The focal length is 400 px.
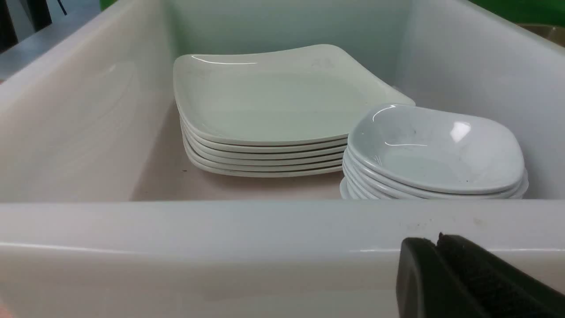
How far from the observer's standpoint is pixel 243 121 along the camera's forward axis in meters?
0.419

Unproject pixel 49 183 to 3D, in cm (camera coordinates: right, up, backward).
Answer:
(-14.6, -1.2, -25.0)

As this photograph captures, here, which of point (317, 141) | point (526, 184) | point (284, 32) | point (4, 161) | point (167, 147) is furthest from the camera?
point (284, 32)

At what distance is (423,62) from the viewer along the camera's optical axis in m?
0.511

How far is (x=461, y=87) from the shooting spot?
413mm

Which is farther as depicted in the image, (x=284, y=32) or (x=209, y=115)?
(x=284, y=32)

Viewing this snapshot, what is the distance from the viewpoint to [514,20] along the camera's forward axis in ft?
1.930

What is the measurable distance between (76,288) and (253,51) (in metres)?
0.483

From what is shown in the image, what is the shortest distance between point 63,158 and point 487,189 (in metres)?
0.274

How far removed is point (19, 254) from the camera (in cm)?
13.8

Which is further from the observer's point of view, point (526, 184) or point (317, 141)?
point (317, 141)

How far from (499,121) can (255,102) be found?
248 millimetres

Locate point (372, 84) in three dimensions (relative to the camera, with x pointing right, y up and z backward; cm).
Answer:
(10.4, 9.3, -46.8)

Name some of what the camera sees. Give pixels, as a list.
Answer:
- white tub (220, 229)

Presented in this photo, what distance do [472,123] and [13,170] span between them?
0.320 meters

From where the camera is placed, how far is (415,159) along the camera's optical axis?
0.328m

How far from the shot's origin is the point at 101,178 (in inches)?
12.53

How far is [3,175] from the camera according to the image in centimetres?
20.9
